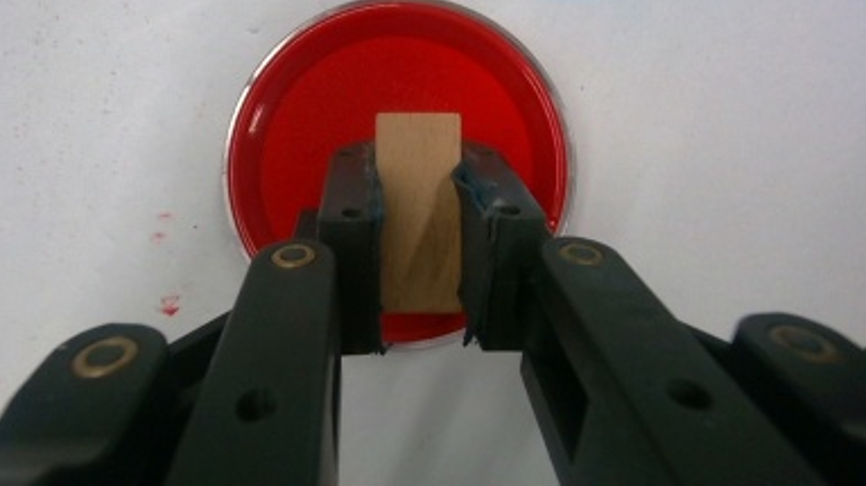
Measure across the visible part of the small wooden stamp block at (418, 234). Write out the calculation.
Physical size ≈ 3.9 cm
Edge pixels: (418, 114), (418, 310)
Size in the image = 310 - 114 = 196 px
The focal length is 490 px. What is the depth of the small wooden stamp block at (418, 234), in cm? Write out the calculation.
Depth = focal length · physical size / size in the image = 490 · 3.9 / 196 = 9.8 cm
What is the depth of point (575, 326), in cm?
6.3
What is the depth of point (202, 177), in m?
0.129
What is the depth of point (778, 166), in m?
0.115
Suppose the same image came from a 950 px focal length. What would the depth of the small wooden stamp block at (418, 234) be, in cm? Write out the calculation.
Depth = focal length · physical size / size in the image = 950 · 3.9 / 196 = 18.9 cm
